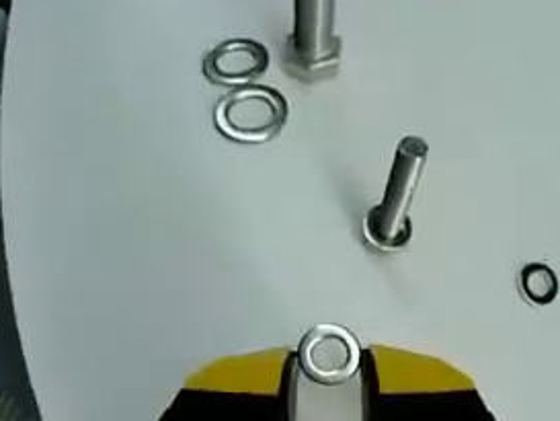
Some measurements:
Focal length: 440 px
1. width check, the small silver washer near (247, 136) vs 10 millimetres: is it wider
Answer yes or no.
Yes.
